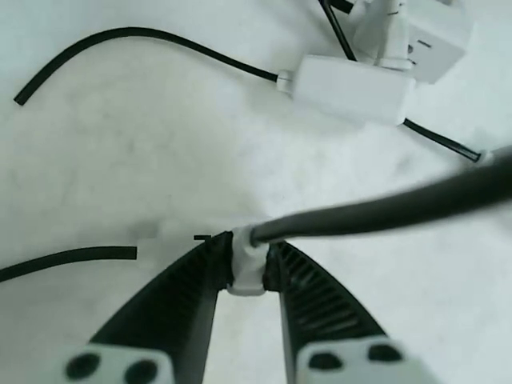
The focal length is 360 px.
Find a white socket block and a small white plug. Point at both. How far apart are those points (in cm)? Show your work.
White socket block: pixel (348, 89), depth ≈ 14.9 cm
Small white plug: pixel (246, 273), depth ≈ 12.4 cm
Gap across the image ≈ 8.1 cm
Depth gap = 14.9 − 12.4 = 2.5 cm
Total distance = √(gap across the image² + depth gap²) = √(8.1² + 2.5²) = 8.5 cm
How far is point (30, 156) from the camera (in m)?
0.161
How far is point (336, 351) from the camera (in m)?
0.076
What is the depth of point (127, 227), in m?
0.163
